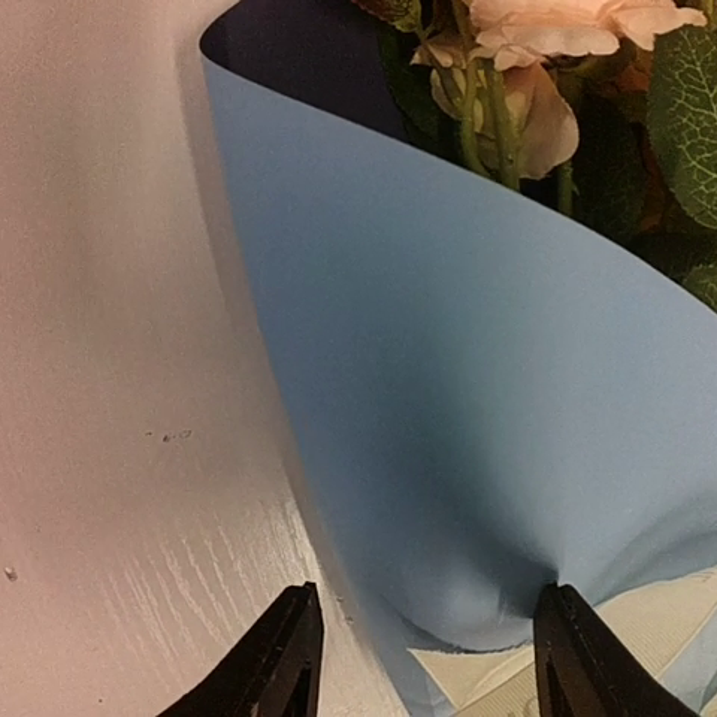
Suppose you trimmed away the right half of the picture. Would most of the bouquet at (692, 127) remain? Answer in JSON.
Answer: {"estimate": "no"}
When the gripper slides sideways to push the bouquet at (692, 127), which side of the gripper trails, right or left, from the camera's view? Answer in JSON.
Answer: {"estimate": "left"}
